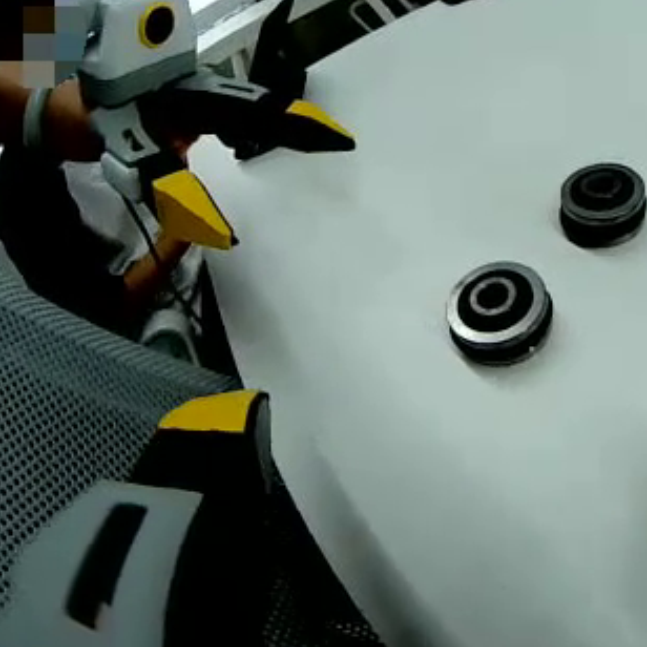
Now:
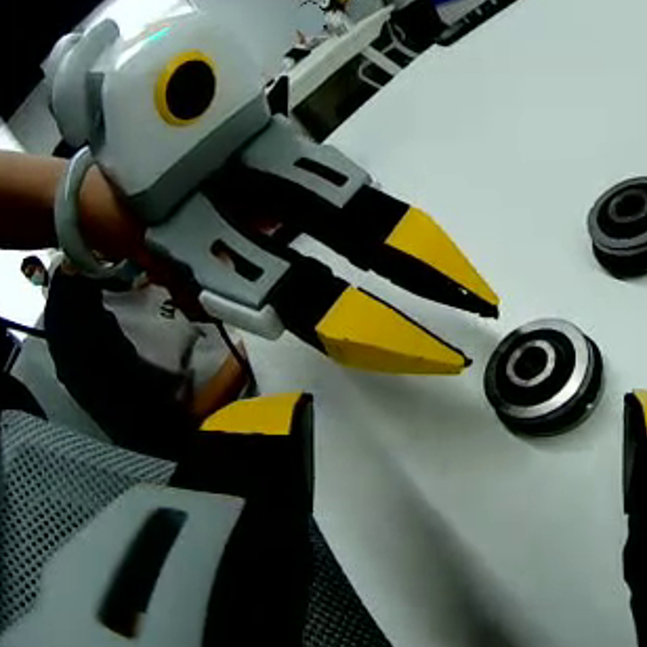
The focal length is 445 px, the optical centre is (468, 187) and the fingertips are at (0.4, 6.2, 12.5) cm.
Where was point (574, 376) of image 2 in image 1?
[529, 315]
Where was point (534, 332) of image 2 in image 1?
[500, 271]
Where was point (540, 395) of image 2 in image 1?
[496, 325]
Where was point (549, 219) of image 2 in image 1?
[518, 182]
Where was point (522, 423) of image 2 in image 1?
[475, 346]
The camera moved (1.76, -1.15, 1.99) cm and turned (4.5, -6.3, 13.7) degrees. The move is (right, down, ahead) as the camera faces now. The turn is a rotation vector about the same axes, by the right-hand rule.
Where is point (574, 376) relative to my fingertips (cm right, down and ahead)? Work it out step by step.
Match in image 1: (529, 315)
Lens distortion: too large to triangulate
Depth ~ 13.4 cm
Right of the camera ~ 3.5 cm
Down from the camera ~ 6.2 cm
Offset = (right, down, depth) - fingertips = (3.5, 6.2, 13.4) - (0.4, 6.2, 12.5) = (3.1, 0.0, 0.9) cm
Between the fingers? maybe
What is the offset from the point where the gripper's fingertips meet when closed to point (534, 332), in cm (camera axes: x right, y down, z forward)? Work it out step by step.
Match in image 1: (500, 271)
Lens distortion: too large to triangulate
Depth ~ 15.6 cm
Right of the camera ~ 2.4 cm
Down from the camera ~ 5.3 cm
Offset = (right, down, depth) - fingertips = (2.4, 5.3, 15.6) - (0.4, 6.2, 12.5) = (2.0, -0.9, 3.1) cm
Between the fingers? no
